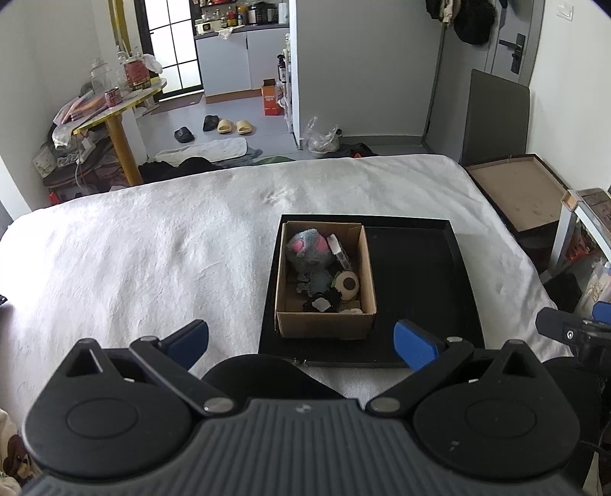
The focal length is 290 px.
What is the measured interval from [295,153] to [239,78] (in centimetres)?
127.0

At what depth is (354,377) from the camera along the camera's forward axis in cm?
41.7

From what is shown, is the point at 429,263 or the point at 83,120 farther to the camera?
the point at 83,120

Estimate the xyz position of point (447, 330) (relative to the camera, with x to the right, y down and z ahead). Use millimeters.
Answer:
(259, 137, 451)

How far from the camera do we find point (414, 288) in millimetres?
515

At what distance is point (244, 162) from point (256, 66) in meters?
1.27

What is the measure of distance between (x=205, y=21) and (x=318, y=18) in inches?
54.98

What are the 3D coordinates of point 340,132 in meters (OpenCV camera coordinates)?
(0.223, -0.732, 1.589)

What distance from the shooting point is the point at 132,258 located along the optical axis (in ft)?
1.94

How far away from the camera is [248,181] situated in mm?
761

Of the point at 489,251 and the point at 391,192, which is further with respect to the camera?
the point at 391,192

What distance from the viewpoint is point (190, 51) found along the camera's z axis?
7.163ft

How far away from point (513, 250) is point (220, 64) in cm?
258.3

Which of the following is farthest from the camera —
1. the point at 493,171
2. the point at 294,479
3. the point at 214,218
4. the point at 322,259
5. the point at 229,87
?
the point at 229,87

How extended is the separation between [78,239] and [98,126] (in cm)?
96.1

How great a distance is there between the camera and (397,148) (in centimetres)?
167.6

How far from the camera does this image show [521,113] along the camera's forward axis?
76.1cm

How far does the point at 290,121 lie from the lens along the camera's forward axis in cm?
176.7

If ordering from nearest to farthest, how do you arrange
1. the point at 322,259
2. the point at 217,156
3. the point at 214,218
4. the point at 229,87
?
the point at 322,259 < the point at 214,218 < the point at 217,156 < the point at 229,87

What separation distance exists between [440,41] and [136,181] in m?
1.82

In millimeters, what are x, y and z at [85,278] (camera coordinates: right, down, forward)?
(-536, 59, 552)

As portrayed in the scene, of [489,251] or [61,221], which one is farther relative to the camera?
[61,221]

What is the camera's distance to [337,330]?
0.41 meters
